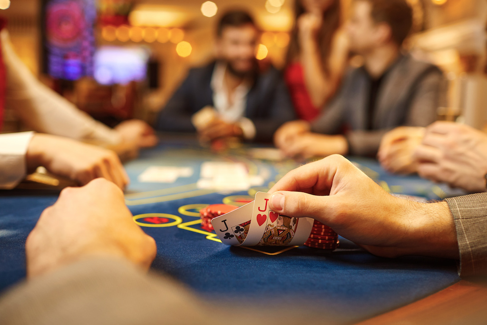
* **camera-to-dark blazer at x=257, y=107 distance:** 2.03 metres
